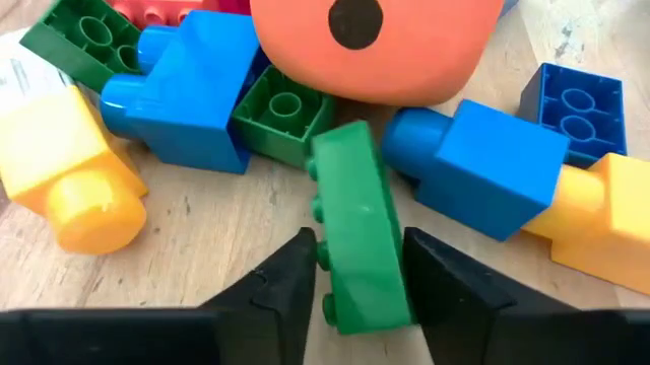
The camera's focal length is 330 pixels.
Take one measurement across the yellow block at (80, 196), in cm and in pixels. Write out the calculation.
True size ≈ 6.1 cm
Edge pixels: (24, 106), (114, 250)
Apparent size = √((114 - 24)² + (250 - 106)²) = 170 px
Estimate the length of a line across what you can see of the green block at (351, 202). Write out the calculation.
True size ≈ 6.2 cm
Edge pixels: (342, 127), (369, 331)
Apparent size = √((369 - 342)² + (331 - 127)²) = 206 px
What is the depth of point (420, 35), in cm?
9.6
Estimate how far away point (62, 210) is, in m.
0.10
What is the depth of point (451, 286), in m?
0.07
